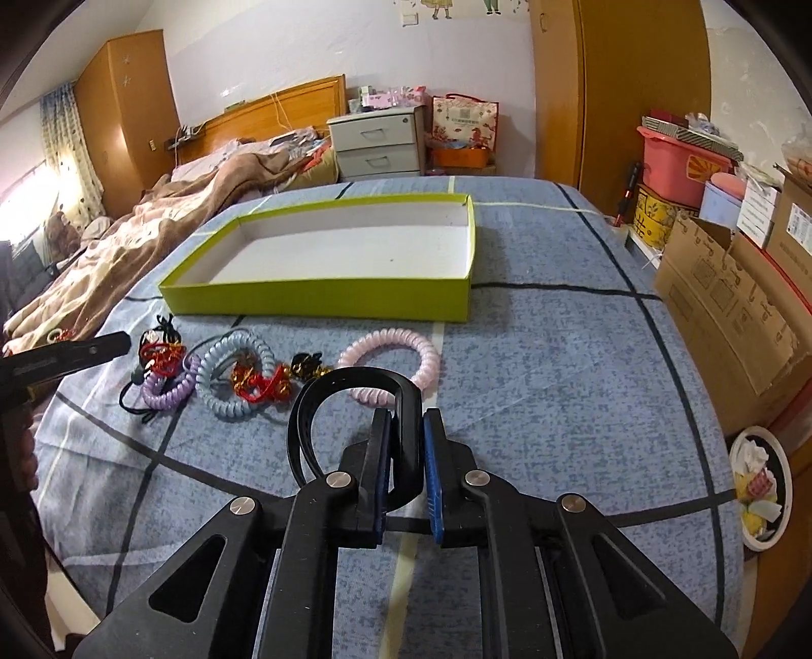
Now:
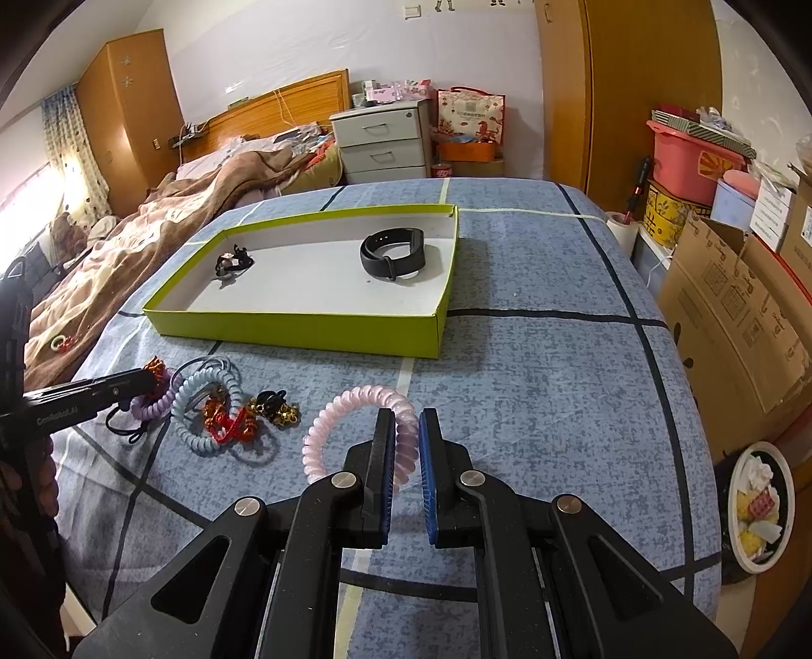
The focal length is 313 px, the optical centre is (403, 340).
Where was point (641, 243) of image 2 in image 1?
[631, 244]
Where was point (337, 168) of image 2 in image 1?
[333, 171]
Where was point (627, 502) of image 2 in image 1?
[649, 439]
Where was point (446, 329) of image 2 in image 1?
[471, 298]
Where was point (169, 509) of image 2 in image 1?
[193, 478]
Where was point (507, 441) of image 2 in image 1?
[539, 387]
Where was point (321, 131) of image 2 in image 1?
[317, 135]
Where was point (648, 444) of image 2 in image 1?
[659, 392]
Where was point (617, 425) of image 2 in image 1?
[631, 375]
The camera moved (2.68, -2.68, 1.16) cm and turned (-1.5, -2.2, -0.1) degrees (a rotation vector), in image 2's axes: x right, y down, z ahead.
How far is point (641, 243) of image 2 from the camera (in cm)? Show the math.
Same point in image 1: (631, 244)
Lens distortion: too large to triangulate
Estimated depth ≈ 78.1 cm
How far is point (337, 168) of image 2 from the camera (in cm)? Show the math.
Same point in image 1: (333, 171)
Lens distortion: too large to triangulate
Estimated depth ≈ 125.7 cm
